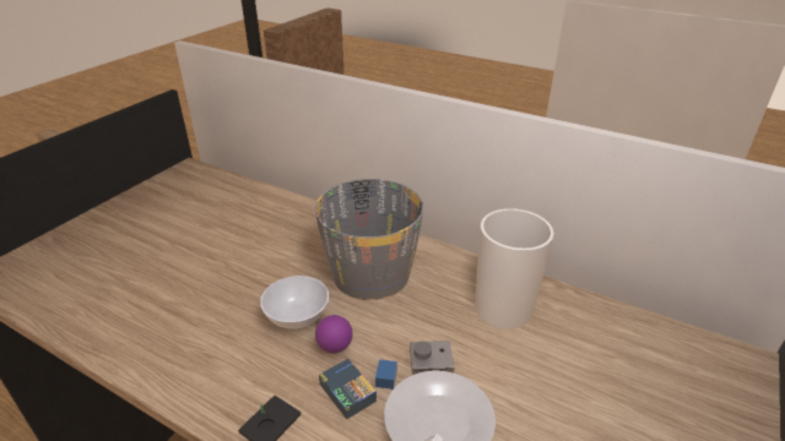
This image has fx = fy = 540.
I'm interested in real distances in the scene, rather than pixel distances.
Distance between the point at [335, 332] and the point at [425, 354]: 16 centimetres
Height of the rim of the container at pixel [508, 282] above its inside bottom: 19 centimetres
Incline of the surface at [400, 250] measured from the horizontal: 83 deg
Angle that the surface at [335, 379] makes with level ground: 0 deg
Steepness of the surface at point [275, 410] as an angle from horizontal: 0 deg
